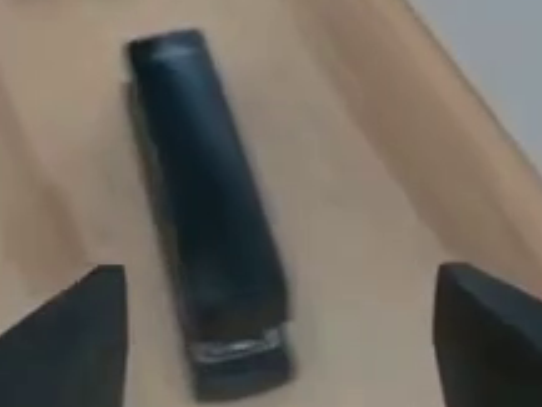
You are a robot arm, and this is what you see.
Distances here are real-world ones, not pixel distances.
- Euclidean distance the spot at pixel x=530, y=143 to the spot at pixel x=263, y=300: 0.13 m
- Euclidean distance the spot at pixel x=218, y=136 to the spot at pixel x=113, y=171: 0.06 m
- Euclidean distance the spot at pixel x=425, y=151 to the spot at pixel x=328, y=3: 0.08 m
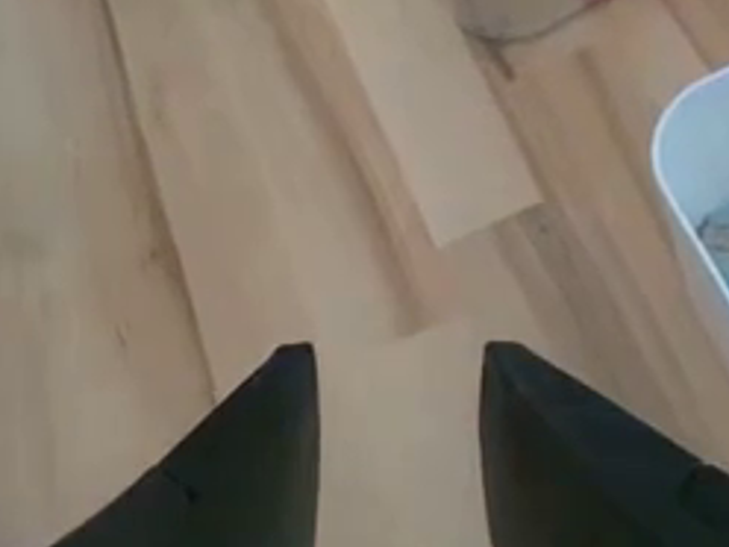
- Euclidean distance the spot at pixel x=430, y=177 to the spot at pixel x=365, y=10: 0.09 m
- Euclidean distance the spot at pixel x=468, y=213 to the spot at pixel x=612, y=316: 0.06 m
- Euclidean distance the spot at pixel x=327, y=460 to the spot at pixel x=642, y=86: 0.17 m
